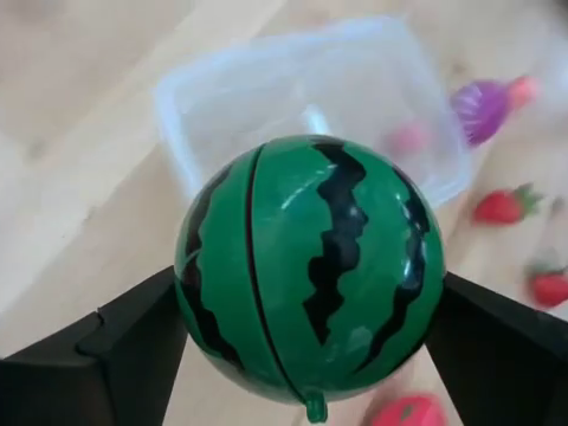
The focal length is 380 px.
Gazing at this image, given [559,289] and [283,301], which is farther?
[559,289]

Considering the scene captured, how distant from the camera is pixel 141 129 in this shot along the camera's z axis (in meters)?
0.26

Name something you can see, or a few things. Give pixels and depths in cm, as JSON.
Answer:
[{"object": "green striped ball", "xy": [310, 266], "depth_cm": 7.3}]

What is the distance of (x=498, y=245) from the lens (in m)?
0.36

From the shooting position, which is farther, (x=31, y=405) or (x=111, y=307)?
(x=111, y=307)

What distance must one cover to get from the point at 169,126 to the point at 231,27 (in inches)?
6.38

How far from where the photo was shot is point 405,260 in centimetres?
7.7

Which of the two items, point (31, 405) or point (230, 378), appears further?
point (230, 378)

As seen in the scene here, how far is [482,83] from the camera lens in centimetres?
32.9

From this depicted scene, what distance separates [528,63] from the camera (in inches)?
17.12

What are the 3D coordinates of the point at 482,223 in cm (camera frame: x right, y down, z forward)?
(18.2, 0.9, 35.8)

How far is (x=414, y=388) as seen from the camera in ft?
0.97

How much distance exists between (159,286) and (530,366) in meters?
0.07

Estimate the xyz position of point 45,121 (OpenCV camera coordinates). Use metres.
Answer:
(-0.150, -0.058, 0.234)

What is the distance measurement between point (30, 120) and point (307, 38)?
176mm

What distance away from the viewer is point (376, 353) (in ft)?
0.25

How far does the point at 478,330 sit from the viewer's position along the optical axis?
0.255ft

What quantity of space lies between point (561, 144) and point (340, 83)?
27.6cm
